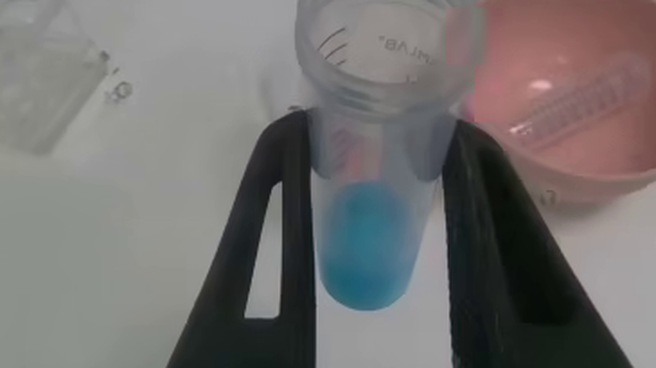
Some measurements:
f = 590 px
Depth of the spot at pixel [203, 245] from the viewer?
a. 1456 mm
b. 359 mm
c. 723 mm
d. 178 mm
b.

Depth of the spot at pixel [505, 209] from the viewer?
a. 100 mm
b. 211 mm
a.

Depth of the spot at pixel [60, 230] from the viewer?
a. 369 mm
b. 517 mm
a.

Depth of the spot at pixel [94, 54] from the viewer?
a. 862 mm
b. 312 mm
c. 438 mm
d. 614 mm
c.

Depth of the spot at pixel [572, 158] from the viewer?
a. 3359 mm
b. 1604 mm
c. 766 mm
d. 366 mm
d.

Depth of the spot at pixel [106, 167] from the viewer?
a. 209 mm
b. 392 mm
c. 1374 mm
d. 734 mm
b.

